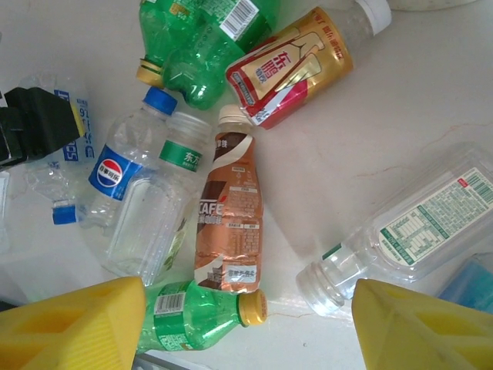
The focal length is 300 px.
Tell me if the gripper is on the right or left side of the red label located at (289, 65) as shown in the photo. -> left
To steer the gripper away from the yellow cap located at (253, 307), which vertical direction in the image is correct? -> up
is the brown coffee bottle located at (230, 224) on the left of the claw? (yes/no) -> yes
Ignoring left and right, is the red label located at (289, 65) up or down from the yellow cap located at (253, 307) in the picture? -> up
i'm wondering: would 130 millimeters forward leave the fingertips short of the red label located at (289, 65)? (yes/no) -> yes
